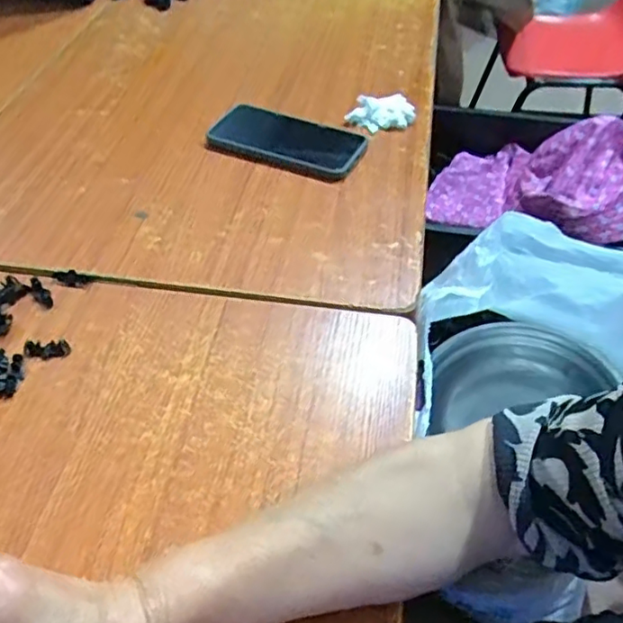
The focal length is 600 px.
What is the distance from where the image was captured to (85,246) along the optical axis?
1.833 feet

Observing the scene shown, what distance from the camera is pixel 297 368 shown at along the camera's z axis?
1.484 feet

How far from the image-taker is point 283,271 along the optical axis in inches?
20.25

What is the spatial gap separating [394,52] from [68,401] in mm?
661

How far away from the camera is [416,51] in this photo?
84.9cm

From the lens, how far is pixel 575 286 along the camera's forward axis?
62.8cm

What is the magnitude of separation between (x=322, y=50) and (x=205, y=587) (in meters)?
0.722

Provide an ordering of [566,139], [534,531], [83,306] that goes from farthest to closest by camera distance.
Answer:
[566,139] → [83,306] → [534,531]

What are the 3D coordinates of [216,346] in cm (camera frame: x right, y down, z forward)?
(-7.4, 2.7, 46.7)

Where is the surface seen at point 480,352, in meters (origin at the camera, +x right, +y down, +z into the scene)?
(0.185, 0.045, 0.660)

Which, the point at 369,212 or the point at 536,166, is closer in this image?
the point at 369,212

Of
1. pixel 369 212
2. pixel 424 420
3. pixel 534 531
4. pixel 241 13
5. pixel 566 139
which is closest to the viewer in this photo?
pixel 534 531

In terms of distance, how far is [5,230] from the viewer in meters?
0.567

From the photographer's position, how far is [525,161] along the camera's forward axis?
49.38 inches

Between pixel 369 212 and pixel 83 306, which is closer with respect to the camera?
pixel 83 306

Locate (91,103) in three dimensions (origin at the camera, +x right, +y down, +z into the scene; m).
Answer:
(-0.270, -0.255, 0.740)

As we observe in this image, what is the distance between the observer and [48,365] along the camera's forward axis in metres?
0.457

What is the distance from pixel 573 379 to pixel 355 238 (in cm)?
27.8

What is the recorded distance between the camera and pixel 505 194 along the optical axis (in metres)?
1.222

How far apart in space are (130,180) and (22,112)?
0.219 metres

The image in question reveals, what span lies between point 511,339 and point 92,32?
719 millimetres

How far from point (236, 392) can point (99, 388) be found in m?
0.102

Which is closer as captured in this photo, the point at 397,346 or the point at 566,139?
the point at 397,346
